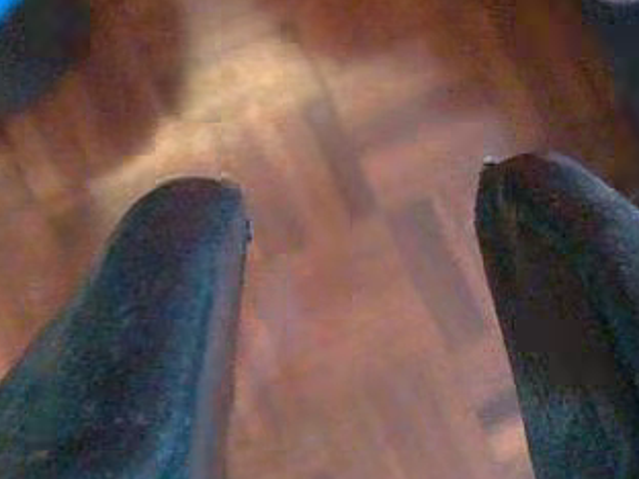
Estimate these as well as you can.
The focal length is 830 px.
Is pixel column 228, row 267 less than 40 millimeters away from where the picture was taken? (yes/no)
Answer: no
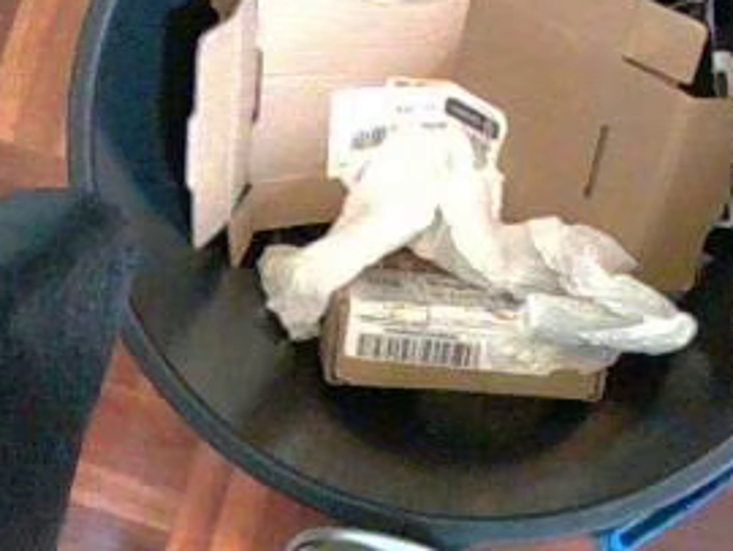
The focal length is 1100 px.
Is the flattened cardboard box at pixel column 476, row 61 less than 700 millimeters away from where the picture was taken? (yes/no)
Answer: yes
